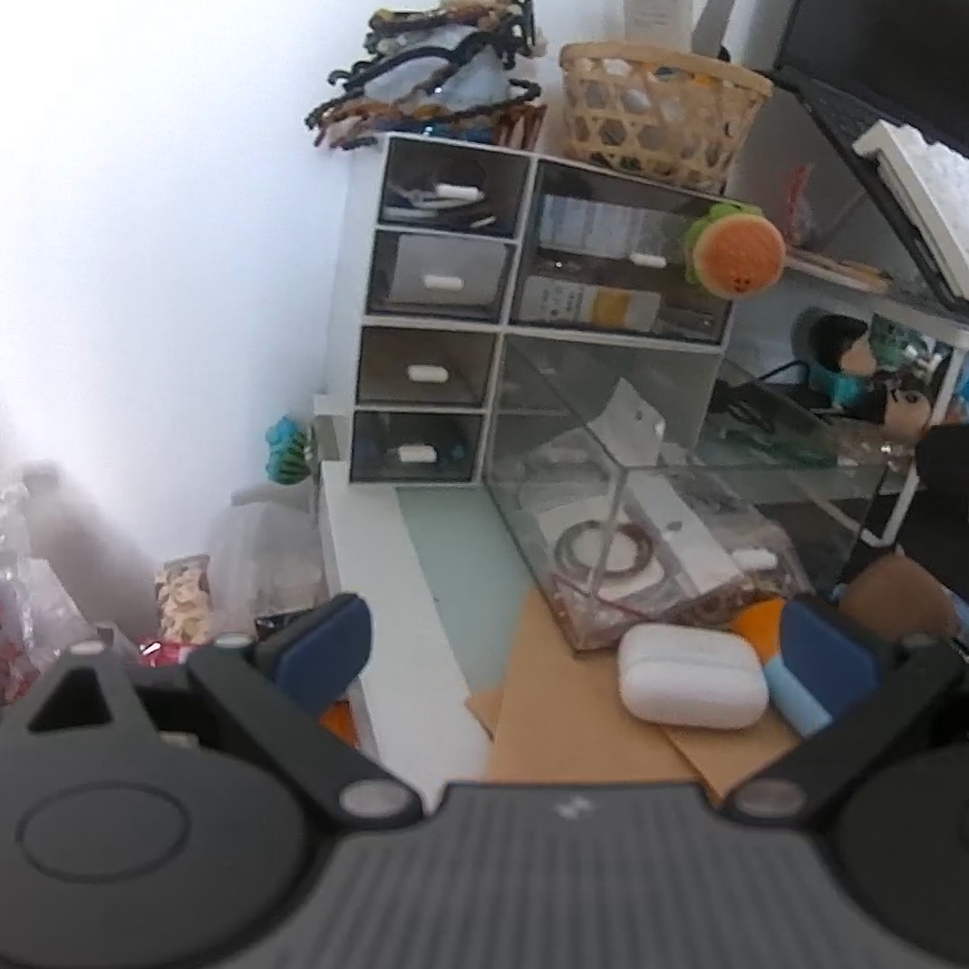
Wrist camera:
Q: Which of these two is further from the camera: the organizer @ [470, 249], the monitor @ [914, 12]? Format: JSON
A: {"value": "monitor"}
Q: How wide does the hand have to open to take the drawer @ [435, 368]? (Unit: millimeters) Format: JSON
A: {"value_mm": 39}
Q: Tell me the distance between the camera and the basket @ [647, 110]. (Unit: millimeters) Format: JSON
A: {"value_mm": 304}
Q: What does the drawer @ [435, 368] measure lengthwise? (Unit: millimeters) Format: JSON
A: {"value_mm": 69}
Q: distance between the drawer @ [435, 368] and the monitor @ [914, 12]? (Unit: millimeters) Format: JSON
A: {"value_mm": 503}
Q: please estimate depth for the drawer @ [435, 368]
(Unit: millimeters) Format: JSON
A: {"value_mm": 336}
